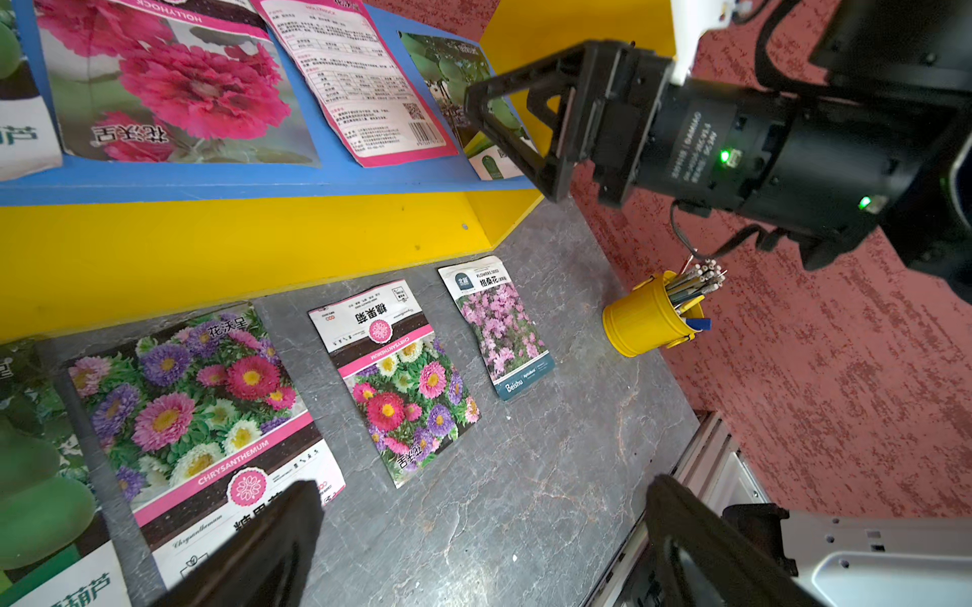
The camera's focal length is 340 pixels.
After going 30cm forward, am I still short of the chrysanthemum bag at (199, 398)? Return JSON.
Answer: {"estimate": false}
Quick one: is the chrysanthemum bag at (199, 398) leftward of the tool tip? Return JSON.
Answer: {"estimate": true}
